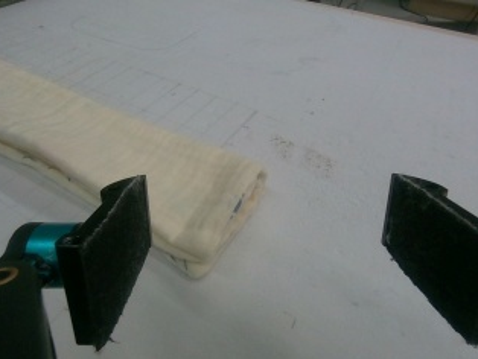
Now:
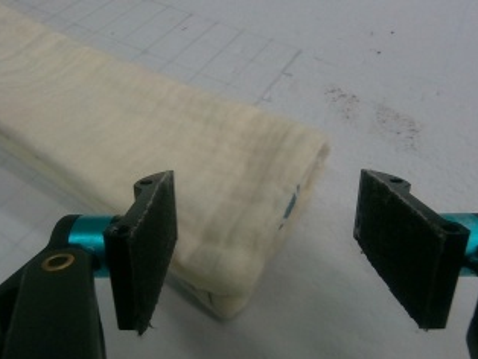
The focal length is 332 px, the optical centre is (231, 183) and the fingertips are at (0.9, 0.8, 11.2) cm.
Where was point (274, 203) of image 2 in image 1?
[228, 203]
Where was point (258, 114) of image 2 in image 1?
[222, 153]
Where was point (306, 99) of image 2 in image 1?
[257, 144]
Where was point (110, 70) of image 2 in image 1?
[122, 124]
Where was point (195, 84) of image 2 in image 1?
[180, 133]
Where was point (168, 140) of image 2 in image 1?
[163, 169]
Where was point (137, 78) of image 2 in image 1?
[141, 129]
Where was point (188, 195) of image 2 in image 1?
[175, 203]
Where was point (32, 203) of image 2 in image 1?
[63, 209]
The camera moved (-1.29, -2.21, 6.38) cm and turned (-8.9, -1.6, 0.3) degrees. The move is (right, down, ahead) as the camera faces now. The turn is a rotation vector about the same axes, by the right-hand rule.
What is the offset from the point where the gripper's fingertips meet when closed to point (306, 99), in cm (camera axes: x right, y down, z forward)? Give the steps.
In image 1: (257, 144)
Lens distortion: small
Without the rotation = (257, 144) rotated by (8.9, 1.6, -0.3) degrees = (267, 90)
Parallax in x = 267 - 306 = -39 px
Pixels from centre = 267 - 231 = 36 px
Depth = (focal length · move right - pixels from centre · move ahead) / parallax = (332 · (-1.29) - 36 · 6.38) / (-39) = (-428.28 - 229.68) / (-39) = -657.96 / (-39) = 16.9 cm
Right of the camera = (x - centre x) · depth / focal length = (306 - 231) · 16.9 / 332 = 3.8 cm
Down from the camera = (y - centre y) · depth / focal length = (99 - 183) · 16.9 / 332 = -4.3 cm
Offset = (right, down, depth) - fingertips = (3.8, -4.3, 16.9) - (0.9, 0.8, 11.2) = (2.9, -5.1, 5.7) cm
Between the fingers? no
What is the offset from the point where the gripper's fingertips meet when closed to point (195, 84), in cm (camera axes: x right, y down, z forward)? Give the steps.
In image 1: (180, 133)
Lens distortion: small
Without the rotation = (180, 133) rotated by (8.9, 1.6, -0.3) degrees = (187, 79)
Parallax in x = 187 - 195 = -8 px, too small to triangulate
Depth by eye ≈ 17.3 cm
Right of the camera = (x - centre x) · depth / focal length = (195 - 231) · 17.3 / 332 = -1.9 cm
Down from the camera = (y - centre y) · depth / focal length = (84 - 183) · 17.3 / 332 = -5.2 cm
Offset = (right, down, depth) - fingertips = (-1.9, -5.2, 17.3) - (0.9, 0.8, 11.2) = (-2.8, -6.0, 6.1) cm
Between the fingers? no
